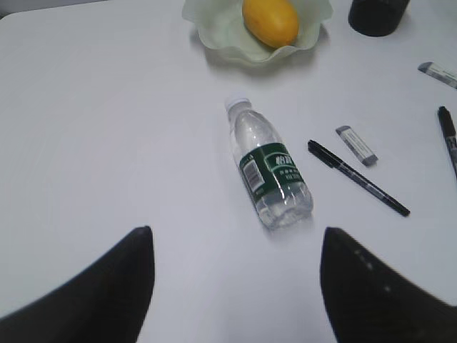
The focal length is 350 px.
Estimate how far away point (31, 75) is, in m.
0.513
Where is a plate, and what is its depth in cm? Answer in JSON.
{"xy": [228, 36], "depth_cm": 53.6}
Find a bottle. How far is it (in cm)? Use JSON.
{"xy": [270, 172], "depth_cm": 34.9}
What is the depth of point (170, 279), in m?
0.355
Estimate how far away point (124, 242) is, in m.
0.104
